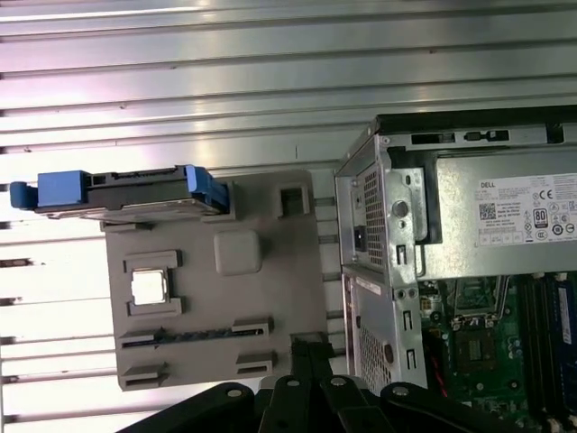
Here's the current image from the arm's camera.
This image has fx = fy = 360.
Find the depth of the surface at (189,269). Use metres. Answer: The camera is 0.365 m from the surface at (189,269).
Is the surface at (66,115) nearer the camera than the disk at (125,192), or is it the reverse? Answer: Looks like the disk at (125,192).
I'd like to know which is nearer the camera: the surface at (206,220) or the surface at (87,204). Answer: The surface at (87,204), by the look of it.
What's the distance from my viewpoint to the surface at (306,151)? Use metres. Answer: It's about 0.382 m away.
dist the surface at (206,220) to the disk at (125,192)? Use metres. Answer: Roughly 0.124 m in a straight line.
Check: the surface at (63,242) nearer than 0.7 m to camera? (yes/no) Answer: Yes
